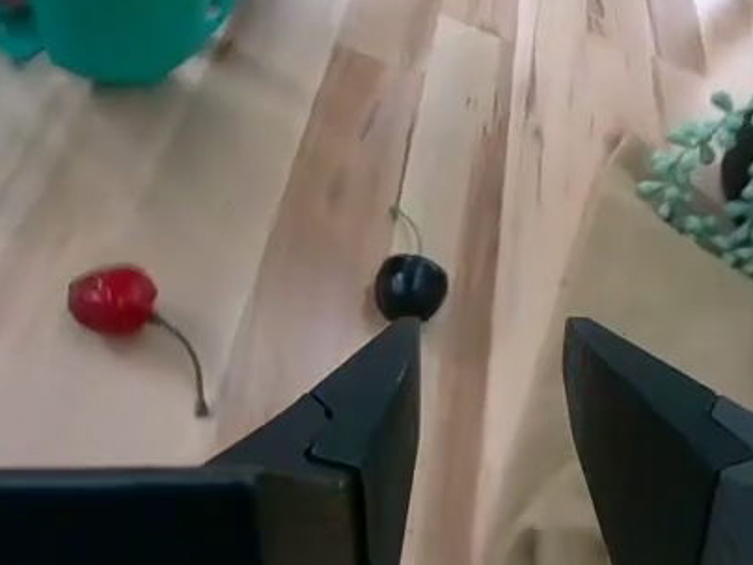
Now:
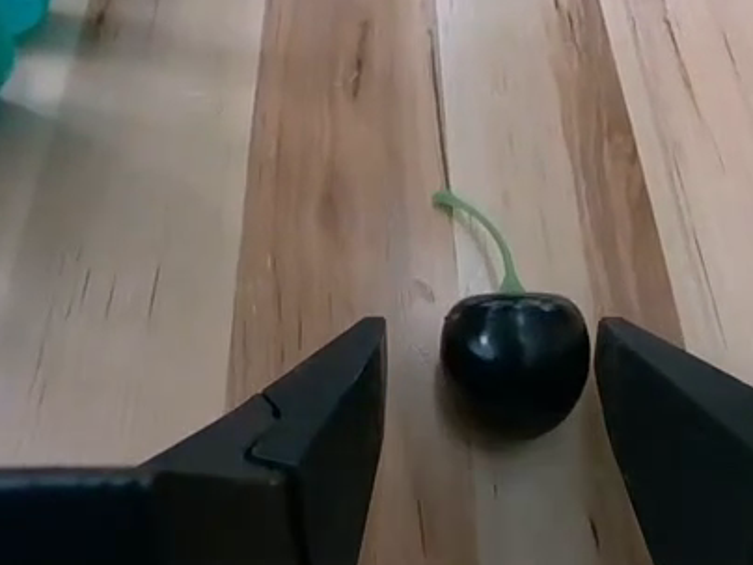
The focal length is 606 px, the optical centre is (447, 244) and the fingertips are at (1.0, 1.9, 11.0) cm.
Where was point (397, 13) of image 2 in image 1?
[396, 103]
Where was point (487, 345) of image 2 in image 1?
[400, 279]
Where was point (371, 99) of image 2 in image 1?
[370, 143]
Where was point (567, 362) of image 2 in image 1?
[436, 294]
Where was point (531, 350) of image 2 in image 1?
[422, 281]
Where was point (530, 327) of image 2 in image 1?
[424, 276]
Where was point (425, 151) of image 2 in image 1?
[392, 181]
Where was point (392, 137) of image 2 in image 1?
[376, 167]
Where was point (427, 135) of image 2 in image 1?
[395, 173]
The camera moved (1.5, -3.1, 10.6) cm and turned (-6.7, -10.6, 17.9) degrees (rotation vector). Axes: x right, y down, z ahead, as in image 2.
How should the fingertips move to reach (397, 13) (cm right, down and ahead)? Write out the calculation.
In image 1: (396, 103)
Lens distortion: small
With the camera's turn undone = (396, 103) rotated by (6.7, 10.6, -17.9) degrees = (453, 34)
Shift in x = 453 - 397 = 56 px
Pixels from centre = 453 - 447 = 6 px
Depth = (focal length * move right - pixels from centre * move ahead) / shift = (606 * 1.5 - 6 * 10.6) / 56 = (909 - 63.6) / 56 = 845.4 / 56 = 15.1 cm
Right of the camera = (x - centre x) * depth / focal length = (397 - 447) * 15.1 / 606 = -1.2 cm
Down from the camera = (y - centre y) * depth / focal length = (13 - 244) * 15.1 / 606 = -5.8 cm
From the fingertips = (right, down, depth) - fingertips = (-1.2, -5.8, 15.1) - (1.0, 1.9, 11.0) = (-2.2, -7.7, 4.1) cm
Between the fingers? no
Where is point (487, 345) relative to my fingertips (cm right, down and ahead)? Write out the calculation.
In image 1: (400, 279)
Lens distortion: small
With the camera's turn undone = (400, 279) rotated by (6.7, 10.6, -17.9) degrees = (513, 204)
Shift in y = 204 - 345 = -141 px
Pixels from centre = 204 - 244 = -40 px
Depth = (focal length * move down - pixels from centre * move ahead) / shift = (606 * (-3.1) - (-40) * 10.6) / (-141) = (-1878.6 - (-424)) / (-141) = -1454.6 / (-141) = 10.3 cm
Right of the camera = (x - centre x) * depth / focal length = (487 - 447) * 10.3 / 606 = 0.7 cm
Down from the camera = (y - centre y) * depth / focal length = (345 - 244) * 10.3 / 606 = 1.7 cm
From the fingertips = (right, down, depth) - fingertips = (0.7, 1.7, 10.3) - (1.0, 1.9, 11.0) = (-0.3, -0.2, -0.7) cm
Between the fingers? yes
